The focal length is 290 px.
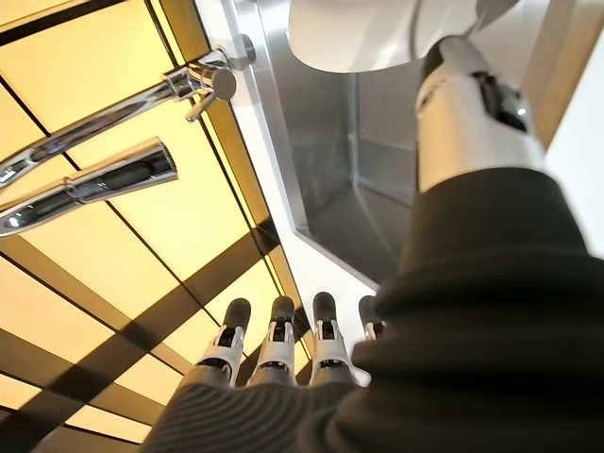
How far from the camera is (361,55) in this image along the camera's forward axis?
225mm

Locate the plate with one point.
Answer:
(349,33)

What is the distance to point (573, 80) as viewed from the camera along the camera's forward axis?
19.2 centimetres
